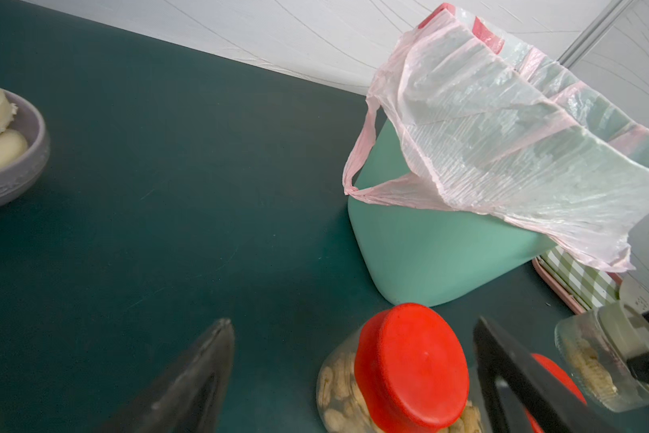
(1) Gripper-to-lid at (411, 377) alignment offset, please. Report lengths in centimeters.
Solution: Move 3.4 centimetres right and 7.5 centimetres down.
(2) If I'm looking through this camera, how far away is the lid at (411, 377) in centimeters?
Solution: The depth is 15.5 centimetres.
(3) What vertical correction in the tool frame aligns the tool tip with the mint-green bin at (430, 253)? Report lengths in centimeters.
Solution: The gripper should go 8.2 centimetres down.
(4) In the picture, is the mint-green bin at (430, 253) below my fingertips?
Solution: No.
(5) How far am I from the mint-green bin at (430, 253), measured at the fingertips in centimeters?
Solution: 17.7 centimetres away.
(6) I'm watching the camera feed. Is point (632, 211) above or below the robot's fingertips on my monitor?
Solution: In the photo, point (632, 211) is above the robot's fingertips.
